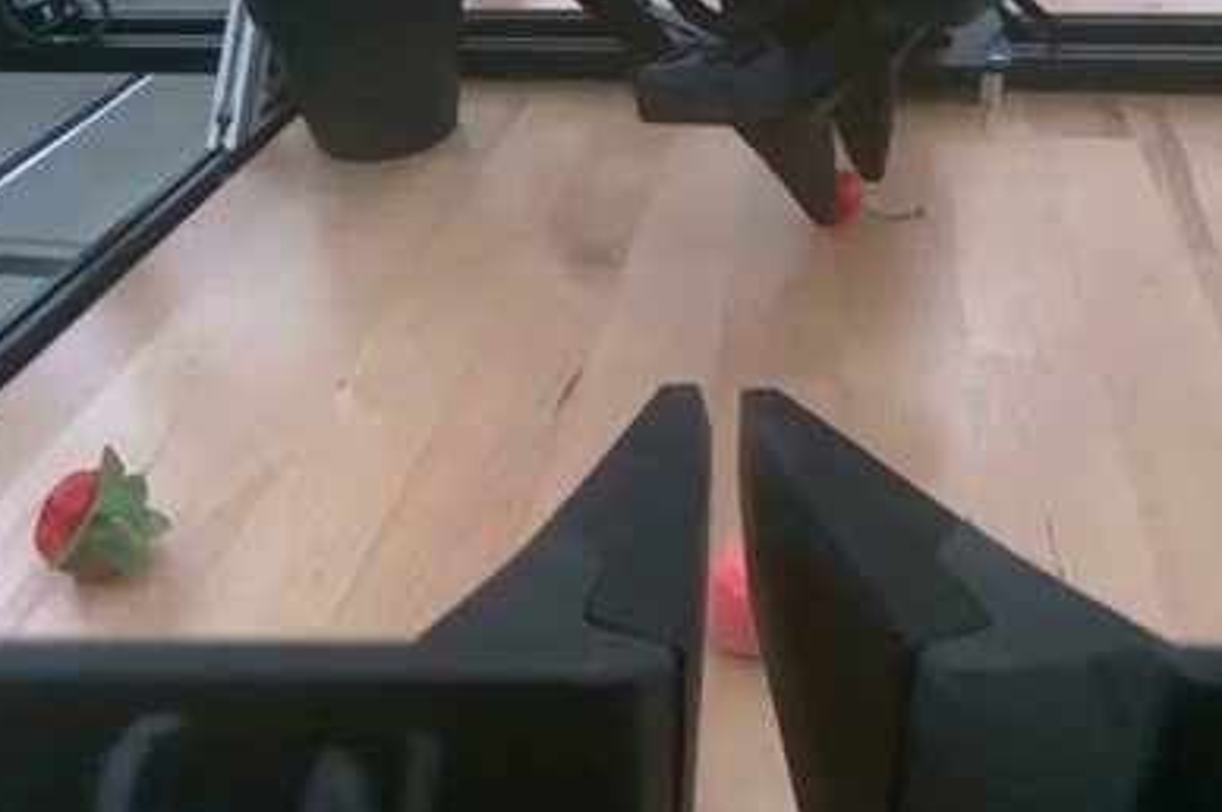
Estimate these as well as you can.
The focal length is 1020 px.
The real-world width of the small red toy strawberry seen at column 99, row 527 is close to four centimetres.
